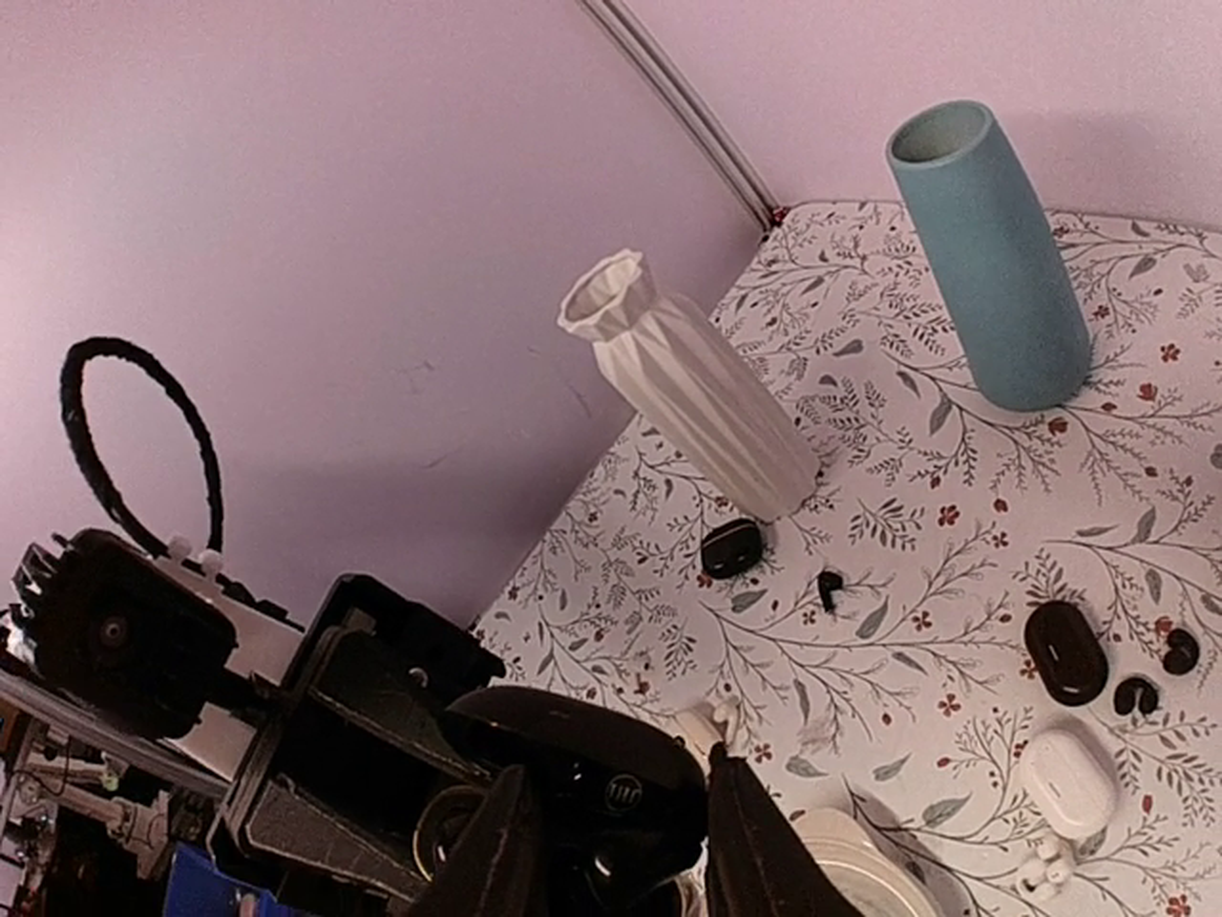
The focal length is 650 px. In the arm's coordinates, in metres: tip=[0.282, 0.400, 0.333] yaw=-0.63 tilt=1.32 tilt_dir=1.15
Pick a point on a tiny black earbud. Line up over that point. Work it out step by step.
Tiny black earbud: pixel (1135, 692)
Going straight down, the gripper lands at: (631, 790)
Error right in the image: about 0.110 m
Error up in the image: about 0.064 m
Image right, in the arm's axes = (cos(yaw), sin(yaw)) = (cos(-0.63), sin(-0.63)) = (0.808, -0.589)
Image up, in the arm's axes = (-sin(yaw), cos(yaw)) = (0.589, 0.808)
Move = error right * image right + error up * image up = 0.110 * (0.808, -0.589) + 0.064 * (0.589, 0.808) = (0.127, -0.013) m
New position = tip + move = (0.282, 0.400) + (0.127, -0.013) = (0.409, 0.387) m
Length of the move = sqrt(0.127^2 + (-0.013)^2) = 0.128 m
Already lined up (within 0.02 m)? 0.128 >= 0.02, so no
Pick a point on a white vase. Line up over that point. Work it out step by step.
White vase: pixel (659, 352)
Going straight down, the gripper lands at: (631, 790)
Error right in the image: about -0.059 m, after correcting for the viewing angle (in raw pixels, the point is right of the landing spot)
Error up in the image: about 0.305 m
Image right, in the arm's axes = (cos(yaw), sin(yaw)) = (cos(-0.63), sin(-0.63)) = (0.808, -0.589)
Image up, in the arm's axes = (-sin(yaw), cos(yaw)) = (0.589, 0.808)
Move = error right * image right + error up * image up = -0.059 * (0.808, -0.589) + 0.305 * (0.589, 0.808) = (0.132, 0.281) m
New position = tip + move = (0.282, 0.400) + (0.132, 0.281) = (0.414, 0.681) m
Length of the move = sqrt(0.132^2 + 0.281^2) = 0.310 m
Already lined up (within 0.02 m)? 0.310 >= 0.02, so no
